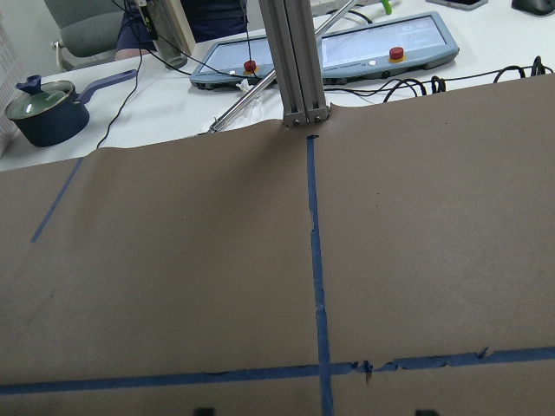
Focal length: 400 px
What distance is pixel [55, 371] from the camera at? 40.4 cm.
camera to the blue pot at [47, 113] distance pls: 91.8 cm.
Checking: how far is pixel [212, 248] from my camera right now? 47.5 cm.
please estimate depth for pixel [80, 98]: 99.3 cm.
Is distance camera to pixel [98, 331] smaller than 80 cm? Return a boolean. True
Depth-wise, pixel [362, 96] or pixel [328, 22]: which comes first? Pixel [362, 96].
